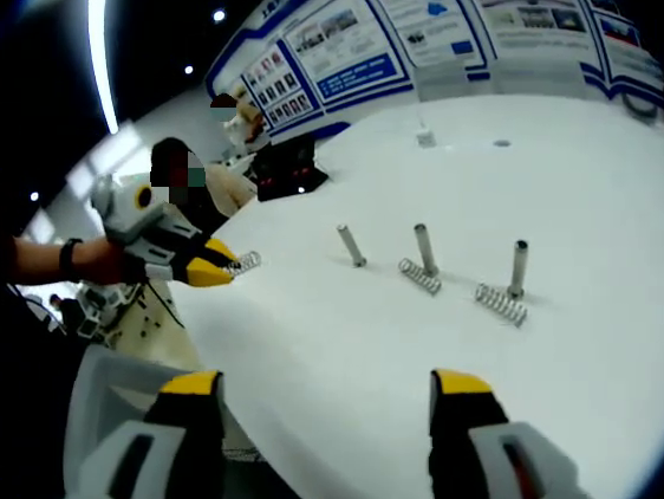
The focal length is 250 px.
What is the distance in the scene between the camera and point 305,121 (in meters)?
3.001

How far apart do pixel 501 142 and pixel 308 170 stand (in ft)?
1.435

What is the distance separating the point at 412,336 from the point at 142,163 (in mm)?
4682

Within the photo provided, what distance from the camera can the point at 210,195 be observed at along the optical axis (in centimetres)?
87.1

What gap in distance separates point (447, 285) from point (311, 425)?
0.179m

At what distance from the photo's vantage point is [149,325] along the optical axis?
2204 millimetres

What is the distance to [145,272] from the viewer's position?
208mm

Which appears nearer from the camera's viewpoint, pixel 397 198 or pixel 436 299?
pixel 436 299

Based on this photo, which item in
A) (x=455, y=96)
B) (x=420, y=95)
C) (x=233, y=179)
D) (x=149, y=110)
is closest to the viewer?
(x=233, y=179)

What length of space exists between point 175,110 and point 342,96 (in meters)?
3.167

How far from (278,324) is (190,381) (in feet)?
0.680

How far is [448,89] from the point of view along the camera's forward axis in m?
1.450

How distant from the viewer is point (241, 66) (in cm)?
273.4

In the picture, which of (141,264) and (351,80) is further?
(351,80)

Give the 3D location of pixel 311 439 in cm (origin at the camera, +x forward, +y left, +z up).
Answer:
(15.9, 1.6, -15.5)

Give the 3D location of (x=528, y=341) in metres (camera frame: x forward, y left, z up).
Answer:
(0.140, -0.155, -0.070)

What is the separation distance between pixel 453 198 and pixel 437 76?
183.3 cm

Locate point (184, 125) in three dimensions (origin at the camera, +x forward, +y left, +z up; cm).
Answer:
(349.9, 263.0, 225.6)

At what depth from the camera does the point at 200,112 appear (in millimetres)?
3617

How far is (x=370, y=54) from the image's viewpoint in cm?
180.7

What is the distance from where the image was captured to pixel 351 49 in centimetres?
185.0

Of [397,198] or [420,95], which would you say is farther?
[420,95]

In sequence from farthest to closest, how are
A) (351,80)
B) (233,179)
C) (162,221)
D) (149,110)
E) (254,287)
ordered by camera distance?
(149,110) > (351,80) > (233,179) > (254,287) > (162,221)
